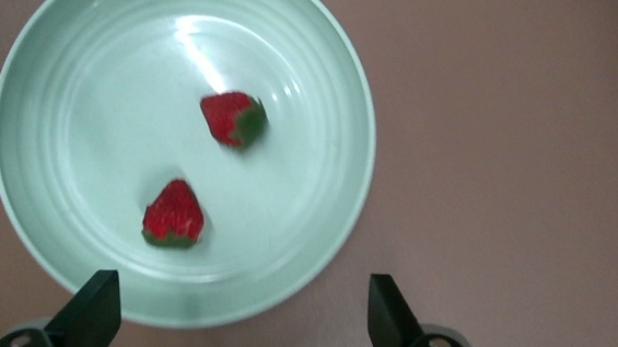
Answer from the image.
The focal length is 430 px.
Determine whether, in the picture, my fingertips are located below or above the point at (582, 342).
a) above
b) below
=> a)
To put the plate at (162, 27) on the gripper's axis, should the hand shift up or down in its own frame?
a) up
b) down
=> a)
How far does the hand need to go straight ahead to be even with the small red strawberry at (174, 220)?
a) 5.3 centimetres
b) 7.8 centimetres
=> a)
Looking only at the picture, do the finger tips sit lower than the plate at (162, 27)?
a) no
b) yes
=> b)
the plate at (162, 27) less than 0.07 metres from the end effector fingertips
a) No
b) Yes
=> a)
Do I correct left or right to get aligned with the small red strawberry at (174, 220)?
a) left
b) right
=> a)
